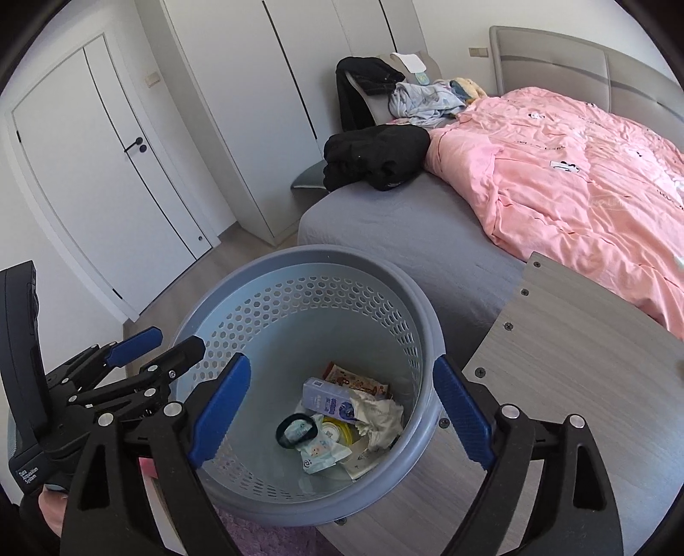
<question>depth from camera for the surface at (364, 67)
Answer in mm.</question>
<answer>1063 mm</answer>
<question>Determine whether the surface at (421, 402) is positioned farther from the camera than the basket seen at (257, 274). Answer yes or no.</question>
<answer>No</answer>
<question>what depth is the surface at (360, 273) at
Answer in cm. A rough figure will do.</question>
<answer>26 cm</answer>
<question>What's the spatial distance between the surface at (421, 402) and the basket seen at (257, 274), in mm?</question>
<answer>224 mm</answer>
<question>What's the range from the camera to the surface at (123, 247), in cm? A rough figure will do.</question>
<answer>130 cm</answer>
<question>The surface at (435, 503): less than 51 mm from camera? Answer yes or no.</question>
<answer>No</answer>
